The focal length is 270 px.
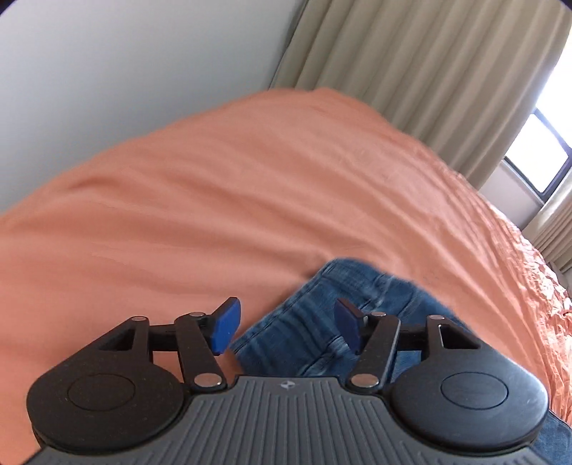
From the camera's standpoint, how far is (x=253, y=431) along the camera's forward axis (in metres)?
0.044

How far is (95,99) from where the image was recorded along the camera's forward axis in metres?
0.534

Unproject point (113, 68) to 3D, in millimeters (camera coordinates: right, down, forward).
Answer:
(-494, -482, 518)

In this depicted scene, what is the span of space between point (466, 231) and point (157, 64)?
100.3cm

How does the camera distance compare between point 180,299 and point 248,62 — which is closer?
point 180,299

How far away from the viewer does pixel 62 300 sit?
0.139 metres

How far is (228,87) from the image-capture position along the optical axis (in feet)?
3.723

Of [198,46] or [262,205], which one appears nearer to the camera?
[262,205]

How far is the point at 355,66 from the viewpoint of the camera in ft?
3.980

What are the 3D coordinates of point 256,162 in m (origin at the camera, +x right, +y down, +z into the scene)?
(-0.039, -0.096, 0.328)

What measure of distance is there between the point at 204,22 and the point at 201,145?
2.584 ft

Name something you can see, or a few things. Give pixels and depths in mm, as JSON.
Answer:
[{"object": "grey wall", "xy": [125, 89], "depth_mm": 614}]

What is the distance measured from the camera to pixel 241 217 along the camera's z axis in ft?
0.843

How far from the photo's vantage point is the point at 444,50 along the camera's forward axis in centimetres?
96.7

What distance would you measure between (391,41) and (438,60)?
0.895 ft

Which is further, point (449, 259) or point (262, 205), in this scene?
point (449, 259)

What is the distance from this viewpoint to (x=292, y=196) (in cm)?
31.0

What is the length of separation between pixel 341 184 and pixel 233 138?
0.543 feet
